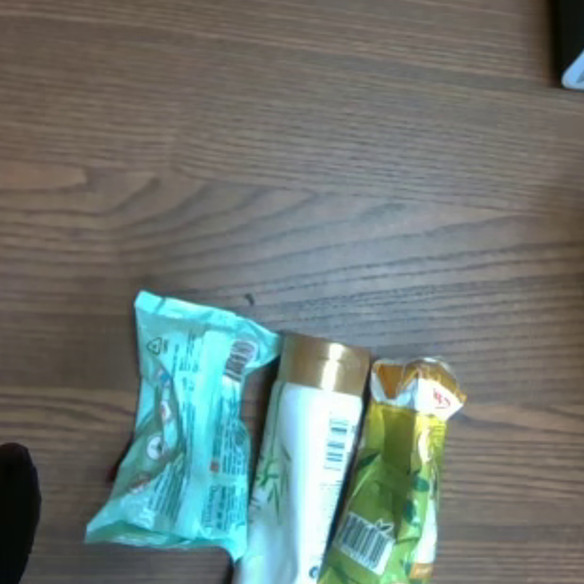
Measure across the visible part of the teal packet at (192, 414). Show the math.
Actual size ≈ 12.3 cm
Endpoints: (164, 546), (215, 309)
Size in pixels = √((215 − 164)² + (546 − 309)²) = 242 px
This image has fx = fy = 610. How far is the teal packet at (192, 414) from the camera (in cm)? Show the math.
Distance from the camera = focal length × actual size ÷ size in pixels = 610 × 12.3 ÷ 242 = 31.0 cm
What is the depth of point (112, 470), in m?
0.331
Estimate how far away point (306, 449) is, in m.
0.302
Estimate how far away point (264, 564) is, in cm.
30.3
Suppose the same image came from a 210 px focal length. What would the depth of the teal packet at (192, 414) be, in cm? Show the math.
Distance from the camera = focal length × actual size ÷ size in pixels = 210 × 12.3 ÷ 242 = 10.7 cm
